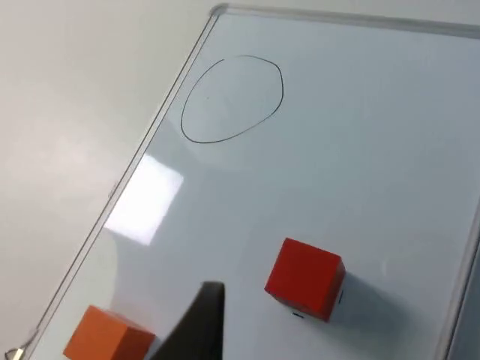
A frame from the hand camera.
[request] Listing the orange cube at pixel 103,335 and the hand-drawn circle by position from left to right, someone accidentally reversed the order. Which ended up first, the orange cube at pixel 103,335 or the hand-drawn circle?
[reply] The hand-drawn circle.
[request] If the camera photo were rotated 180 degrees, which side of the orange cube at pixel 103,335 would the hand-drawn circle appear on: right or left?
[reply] Left.
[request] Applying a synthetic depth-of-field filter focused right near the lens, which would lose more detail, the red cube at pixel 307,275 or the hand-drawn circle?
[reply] The hand-drawn circle.
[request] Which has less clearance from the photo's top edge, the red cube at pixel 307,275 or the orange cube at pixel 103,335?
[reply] The red cube.
